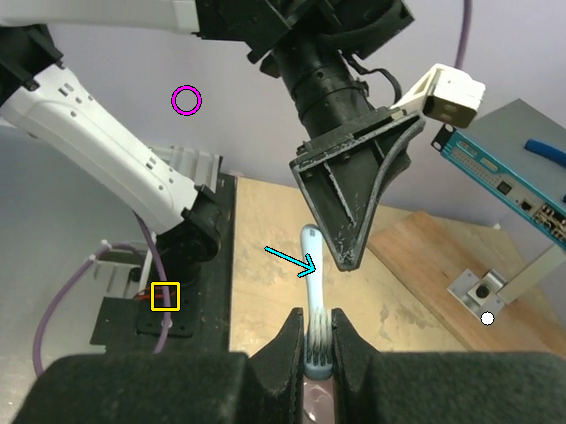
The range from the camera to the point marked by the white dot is 0.677 m.
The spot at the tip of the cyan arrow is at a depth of 0.149 m.
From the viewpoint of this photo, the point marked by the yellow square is 0.521 m away.
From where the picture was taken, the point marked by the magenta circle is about 0.710 m away.
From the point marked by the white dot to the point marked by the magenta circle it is 0.684 m.
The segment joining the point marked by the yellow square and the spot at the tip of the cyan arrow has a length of 0.417 m.
